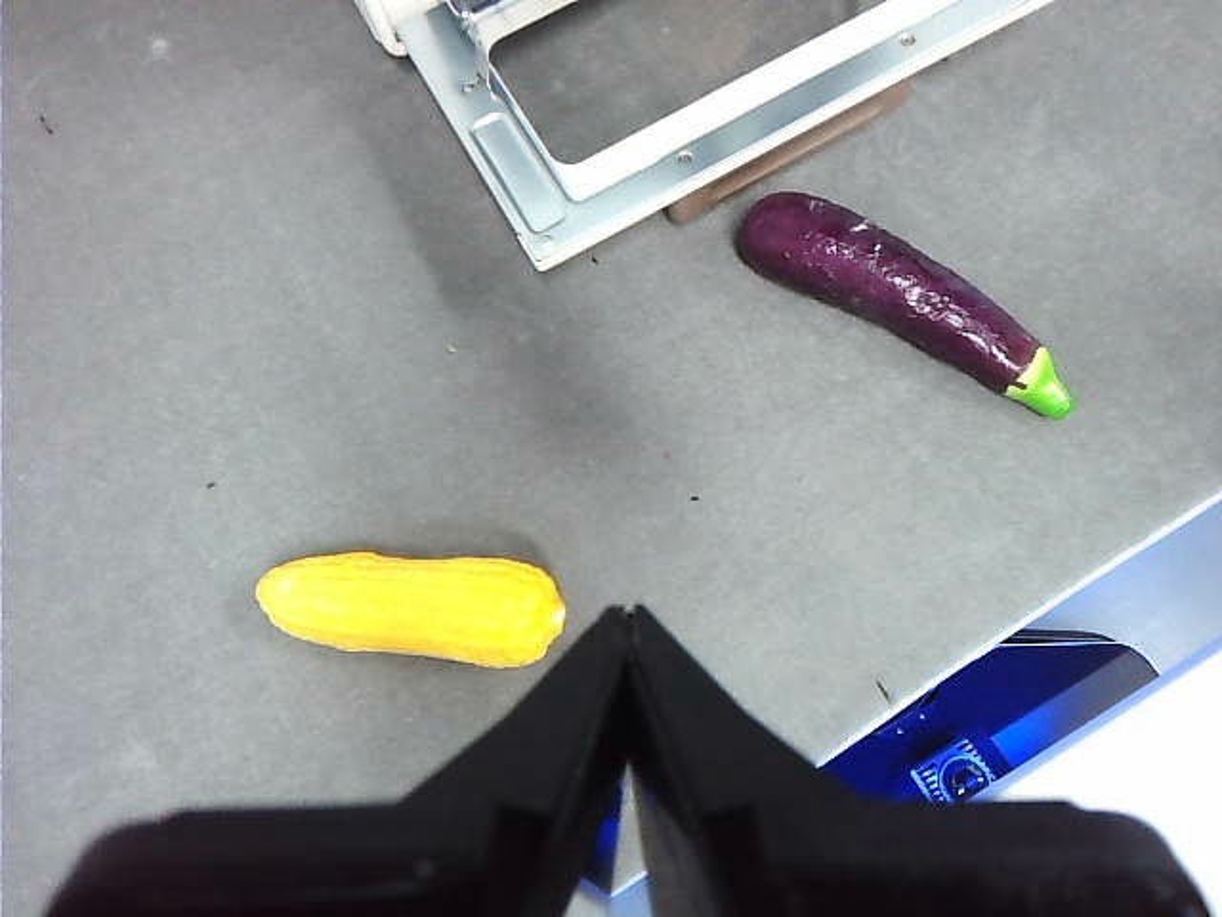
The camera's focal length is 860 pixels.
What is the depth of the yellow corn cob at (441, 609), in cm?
37.2
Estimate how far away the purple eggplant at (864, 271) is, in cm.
39.1
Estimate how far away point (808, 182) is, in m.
0.446
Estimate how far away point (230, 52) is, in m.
0.499
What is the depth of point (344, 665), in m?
0.395
